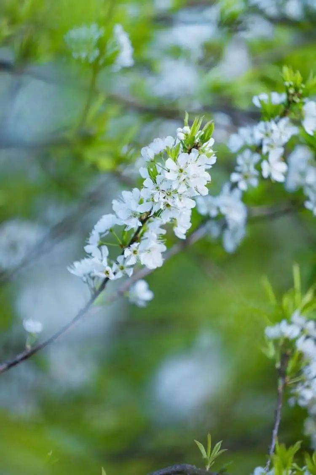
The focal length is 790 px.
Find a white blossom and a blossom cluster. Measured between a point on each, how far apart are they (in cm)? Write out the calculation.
White blossom: at (122, 48), depth ≈ 67.1 cm
Blossom cluster: at (151, 208), depth ≈ 49.7 cm
Offset in the image plane ≈ 14.5 cm
Depth offset = 67.1 - 49.7 = 17.4 cm
Distance = sqrt(offset in the image plane^2 + depth offset^2) = sqrt(14.5^2 + 17.4^2) = 22.6 cm
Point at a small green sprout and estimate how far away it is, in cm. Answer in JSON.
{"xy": [208, 452], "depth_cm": 51.9}
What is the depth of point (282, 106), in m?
0.59
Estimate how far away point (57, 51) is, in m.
0.72
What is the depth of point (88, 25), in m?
0.68
